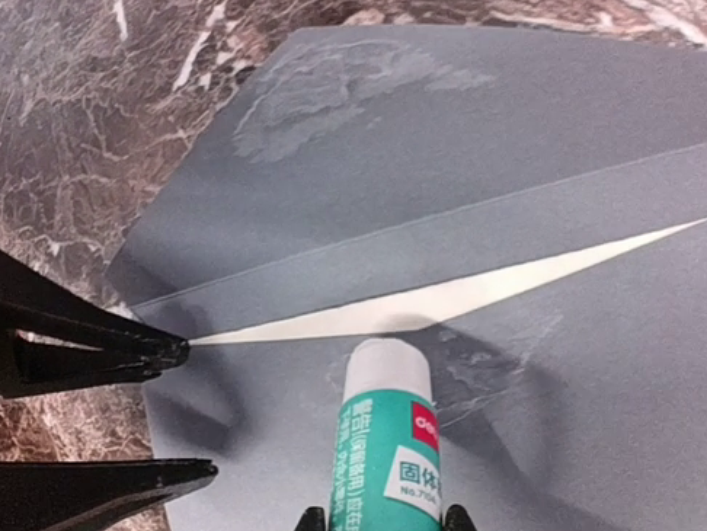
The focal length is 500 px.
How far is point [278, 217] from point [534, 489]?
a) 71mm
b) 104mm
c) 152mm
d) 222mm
b)
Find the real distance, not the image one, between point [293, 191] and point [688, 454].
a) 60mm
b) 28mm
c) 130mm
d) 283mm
c)
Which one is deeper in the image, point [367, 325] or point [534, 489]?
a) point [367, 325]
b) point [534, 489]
a)
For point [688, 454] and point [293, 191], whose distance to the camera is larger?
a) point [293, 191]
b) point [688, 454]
a)
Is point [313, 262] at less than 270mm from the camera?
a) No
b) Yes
b)
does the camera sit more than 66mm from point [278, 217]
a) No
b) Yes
b)
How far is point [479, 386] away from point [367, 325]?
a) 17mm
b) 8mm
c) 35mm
c)
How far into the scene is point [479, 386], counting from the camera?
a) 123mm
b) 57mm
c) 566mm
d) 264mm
a)
